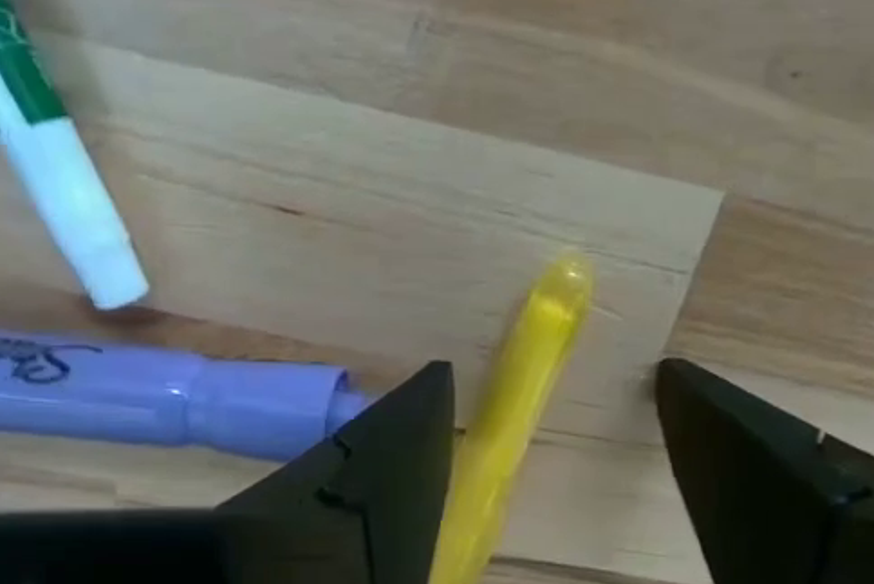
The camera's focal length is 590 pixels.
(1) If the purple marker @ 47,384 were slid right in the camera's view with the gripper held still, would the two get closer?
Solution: yes
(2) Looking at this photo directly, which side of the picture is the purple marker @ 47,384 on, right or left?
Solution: left
